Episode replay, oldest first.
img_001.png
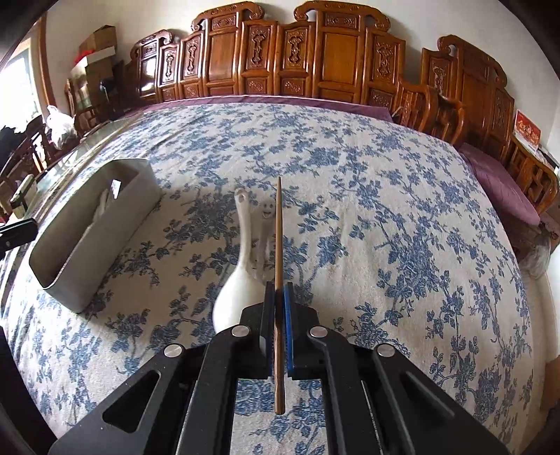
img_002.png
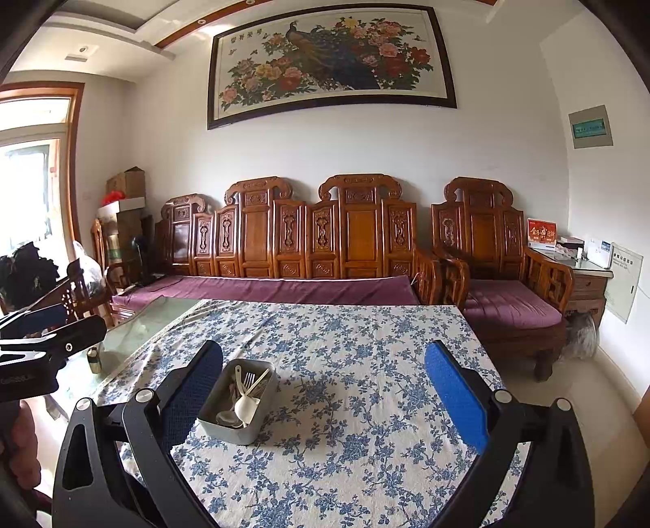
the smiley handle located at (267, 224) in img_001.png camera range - 0.226 metres
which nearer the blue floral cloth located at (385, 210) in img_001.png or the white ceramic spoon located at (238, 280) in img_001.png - the white ceramic spoon
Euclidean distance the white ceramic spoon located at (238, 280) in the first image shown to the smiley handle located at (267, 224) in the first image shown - 0.085 metres
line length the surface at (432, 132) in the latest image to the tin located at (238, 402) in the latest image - 1.720 metres
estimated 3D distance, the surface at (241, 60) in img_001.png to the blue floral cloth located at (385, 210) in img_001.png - 1.283 metres
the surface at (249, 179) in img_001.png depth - 0.280 metres
